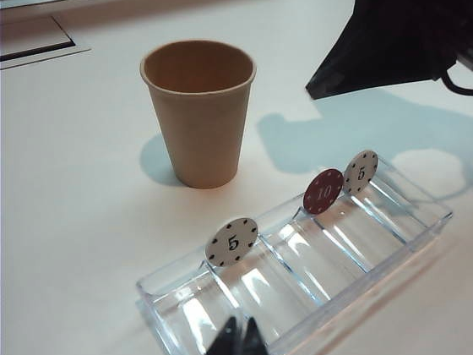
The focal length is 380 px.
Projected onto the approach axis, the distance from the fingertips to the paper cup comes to 17 cm.
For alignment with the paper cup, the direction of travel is left.
